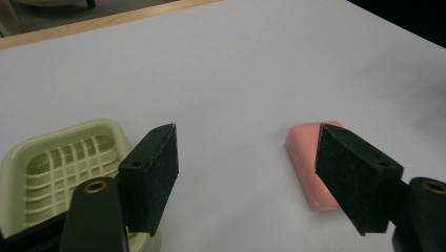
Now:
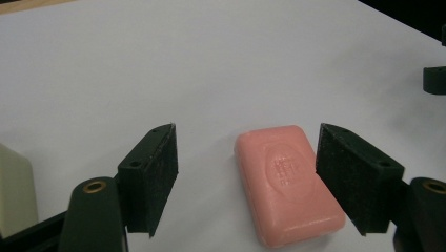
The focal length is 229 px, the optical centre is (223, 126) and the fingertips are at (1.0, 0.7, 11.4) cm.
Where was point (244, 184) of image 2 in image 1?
[296, 165]
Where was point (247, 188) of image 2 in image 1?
[300, 167]
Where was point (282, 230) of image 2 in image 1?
[331, 196]
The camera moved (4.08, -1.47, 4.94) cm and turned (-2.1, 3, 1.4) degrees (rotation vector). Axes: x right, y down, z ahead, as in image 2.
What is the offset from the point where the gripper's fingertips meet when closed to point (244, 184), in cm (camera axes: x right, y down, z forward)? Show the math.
Same point in image 1: (296, 165)
Lens distortion: small
Without the rotation = (296, 165) rotated by (2.1, -3, -1.4) degrees = (283, 154)
Parallax in x = 283 - 244 = 39 px
Pixels from centre = 283 - 223 = 60 px
Depth = (focal length * move right - pixels from centre * move ahead) / parallax = (229 * 4.08 - 60 * 4.94) / 39 = (934.32 - 296.4) / 39 = 637.92 / 39 = 16.4 cm
Right of the camera = (x - centre x) * depth / focal length = (244 - 223) * 16.4 / 229 = 1.5 cm
Down from the camera = (y - centre y) * depth / focal length = (184 - 126) * 16.4 / 229 = 4.2 cm
From the fingertips = (right, down, depth) - fingertips = (1.5, 4.2, 16.4) - (1.0, 0.7, 11.4) = (0.5, 3.5, 5.0) cm
Between the fingers? no
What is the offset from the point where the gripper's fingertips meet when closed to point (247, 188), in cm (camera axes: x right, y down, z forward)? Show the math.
Same point in image 1: (300, 167)
Lens distortion: small
Without the rotation = (300, 167) rotated by (2.1, -3, -1.4) degrees = (287, 156)
Parallax in x = 287 - 247 = 40 px
Pixels from centre = 287 - 223 = 64 px
Depth = (focal length * move right - pixels from centre * move ahead) / parallax = (229 * 4.08 - 64 * 4.94) / 40 = (934.32 - 316.16) / 40 = 618.16 / 40 = 15.5 cm
Right of the camera = (x - centre x) * depth / focal length = (247 - 223) * 15.5 / 229 = 1.6 cm
Down from the camera = (y - centre y) * depth / focal length = (188 - 126) * 15.5 / 229 = 4.2 cm
From the fingertips = (right, down, depth) - fingertips = (1.6, 4.2, 15.5) - (1.0, 0.7, 11.4) = (0.6, 3.5, 4.1) cm
Between the fingers? no
